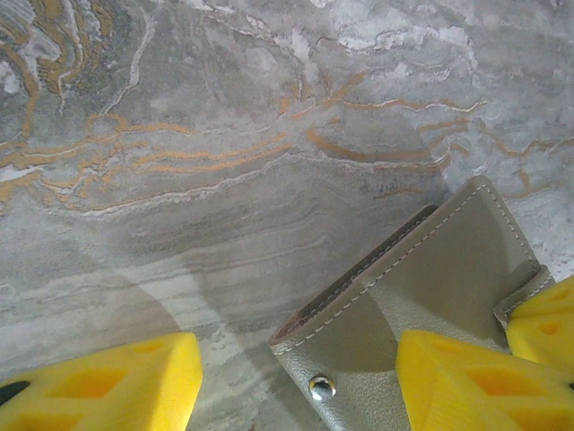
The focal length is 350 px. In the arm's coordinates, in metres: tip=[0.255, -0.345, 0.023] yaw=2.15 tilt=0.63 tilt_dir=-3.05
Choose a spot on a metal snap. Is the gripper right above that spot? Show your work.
Metal snap: pixel (321, 388)
Where the gripper would land: (296, 348)
Offset right in the image ≈ 0.004 m
Offset up in the image ≈ -0.009 m
Image right, in the arm's axes = (cos(yaw), sin(yaw)) = (cos(2.15), sin(2.15)) = (-0.547, 0.837)
Image up, in the arm's axes = (-sin(yaw), cos(yaw)) = (-0.837, -0.547)
Move = offset right × image right + offset up × image up = 0.004 × (-0.547, 0.837) + (-0.009) × (-0.837, -0.547) = (0.005, 0.008) m
New position = tip + move = (0.255, -0.345) + (0.005, 0.008) = (0.260, -0.337) m
Length of the move = √(0.005² + 0.008²) = 0.009 m
Lined up (within 0.02 m)? 0.009 < 0.02, so yes
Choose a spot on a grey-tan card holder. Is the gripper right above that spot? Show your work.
Grey-tan card holder: pixel (461, 260)
Where the gripper would land: (296, 348)
Offset right in the image ≈ 0.047 m
Offset up in the image ≈ 0.022 m
Image right, in the arm's axes = (cos(yaw), sin(yaw)) = (cos(2.15), sin(2.15)) = (-0.547, 0.837)
Image up, in the arm's axes = (-sin(yaw), cos(yaw)) = (-0.837, -0.547)
Move = offset right × image right + offset up × image up = 0.047 × (-0.547, 0.837) + 0.022 × (-0.837, -0.547) = (-0.044, 0.027) m
New position = tip + move = (0.255, -0.345) + (-0.044, 0.027) = (0.211, -0.318) m
Length of the move = √((-0.044)² + 0.027²) = 0.052 m
Lined up (within 0.02 m)? 0.052 ≥ 0.02, so no
